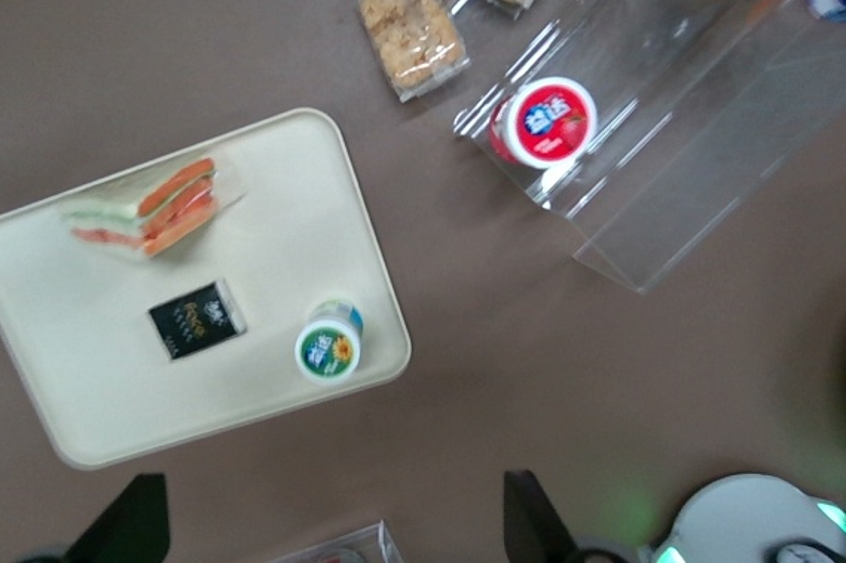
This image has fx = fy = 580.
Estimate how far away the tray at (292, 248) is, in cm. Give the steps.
Real size ≈ 38.3 cm
Edge pixels: (12, 355), (373, 234)
Size in pixels = √((373 - 12)² + (355 - 234)²) = 381 px
Distance = focal length · real size / size in pixels = 580 · 38.3 / 381 = 58.3 cm
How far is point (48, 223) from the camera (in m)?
0.54
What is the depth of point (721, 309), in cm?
53.9
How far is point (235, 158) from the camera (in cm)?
52.3
